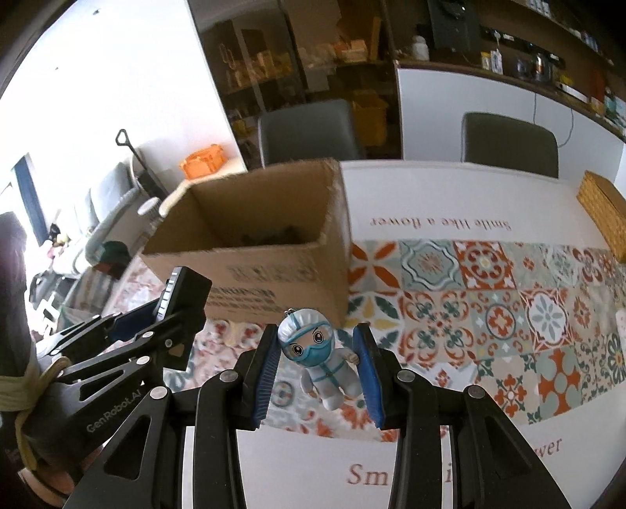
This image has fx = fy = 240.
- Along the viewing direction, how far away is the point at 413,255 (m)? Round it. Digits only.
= 0.35
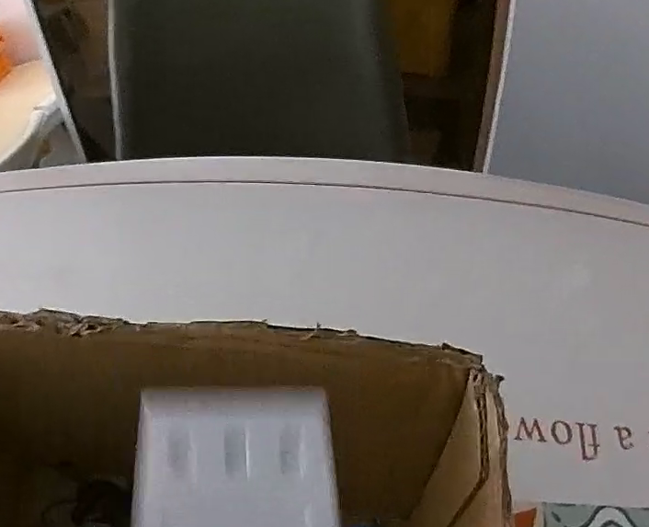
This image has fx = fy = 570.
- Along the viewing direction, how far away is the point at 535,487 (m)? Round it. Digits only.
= 0.29
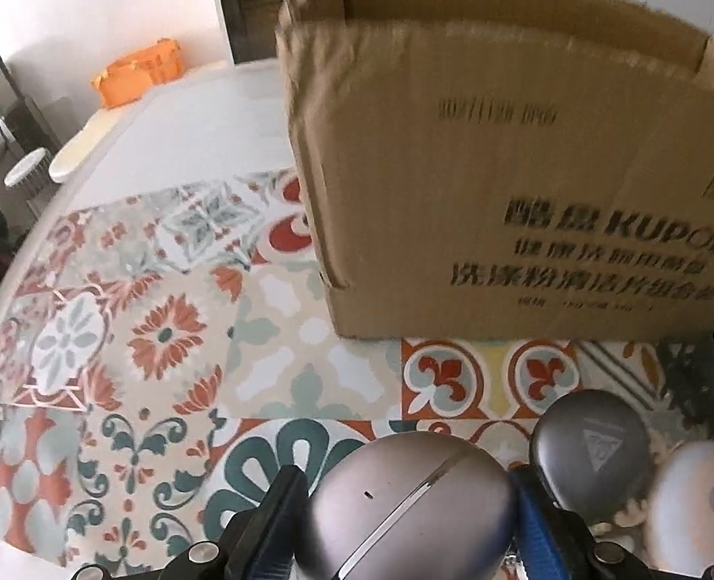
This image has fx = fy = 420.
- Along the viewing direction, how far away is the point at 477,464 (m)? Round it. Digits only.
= 0.10
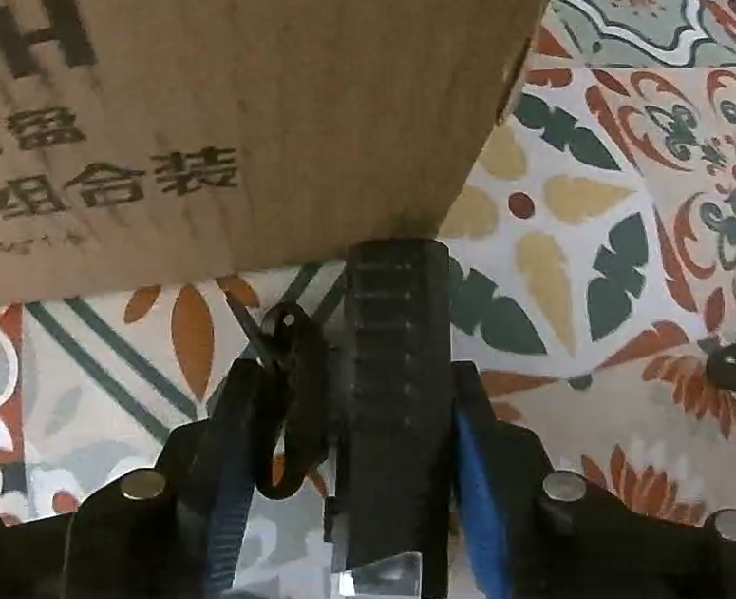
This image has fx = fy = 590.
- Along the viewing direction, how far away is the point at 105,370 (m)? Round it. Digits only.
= 0.13
